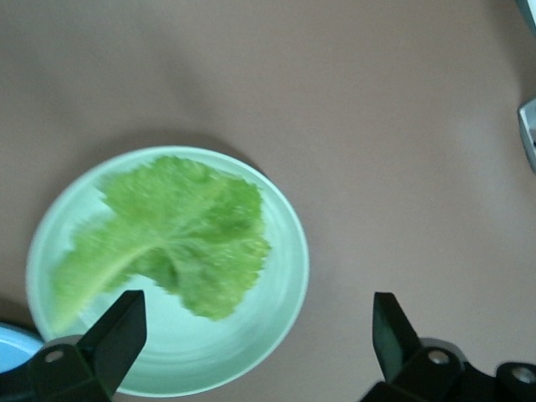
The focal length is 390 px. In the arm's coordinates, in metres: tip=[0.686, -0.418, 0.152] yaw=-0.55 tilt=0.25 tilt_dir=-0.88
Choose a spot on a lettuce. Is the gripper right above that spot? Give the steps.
Lettuce: pixel (176, 238)
Spot straight below the gripper: (228, 221)
Error right in the picture ≈ -0.038 m
Error up in the picture ≈ -0.008 m
Picture right, in the arm's axes = (cos(yaw), sin(yaw)) = (cos(-0.55), sin(-0.55)) = (0.853, -0.523)
Picture up, in the arm's axes = (-sin(yaw), cos(yaw)) = (0.523, 0.853)
Move = error right × picture right + error up × picture up = -0.038 × (0.853, -0.523) + (-0.008) × (0.523, 0.853) = (-0.037, 0.013) m
Target = tip + move = (0.686, -0.418) + (-0.037, 0.013) = (0.649, -0.405) m
Length of the move = √((-0.037)² + 0.013²) = 0.039 m
Lined up (within 0.02 m)? 0.039 ≥ 0.02, so no
